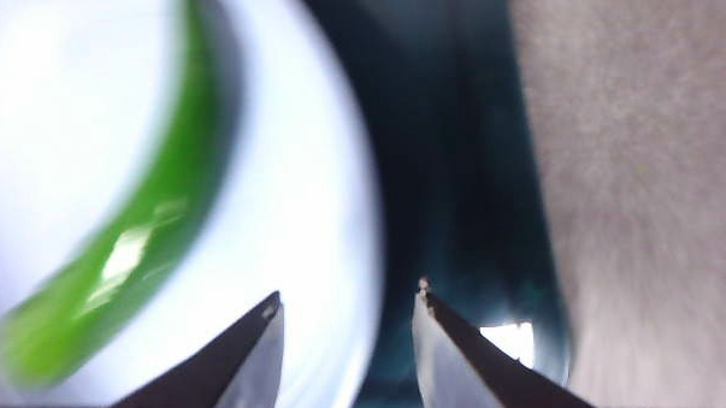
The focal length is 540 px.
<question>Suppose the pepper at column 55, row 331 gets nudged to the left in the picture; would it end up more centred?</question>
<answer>no</answer>
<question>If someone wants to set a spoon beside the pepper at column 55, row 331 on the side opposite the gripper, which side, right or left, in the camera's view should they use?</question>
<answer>left</answer>
